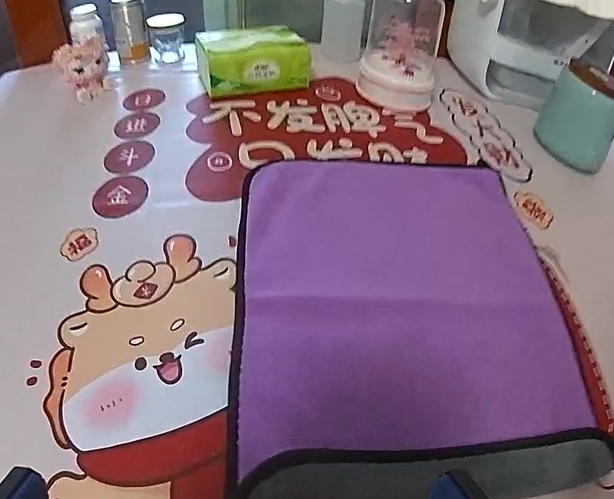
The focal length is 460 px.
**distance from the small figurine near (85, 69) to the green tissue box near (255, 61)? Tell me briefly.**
Roughly 8.8 in.

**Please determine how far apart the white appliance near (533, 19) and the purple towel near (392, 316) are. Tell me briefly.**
approx 21.9 in

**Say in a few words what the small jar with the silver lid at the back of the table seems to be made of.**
Clear glass, with a metal lid

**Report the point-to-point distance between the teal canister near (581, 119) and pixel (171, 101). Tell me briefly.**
roughly 21.1 in

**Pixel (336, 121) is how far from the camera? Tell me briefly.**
21.4 in or so.

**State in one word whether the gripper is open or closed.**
Open

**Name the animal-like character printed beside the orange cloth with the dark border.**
The cloth is purple; a cartoon dog-like character

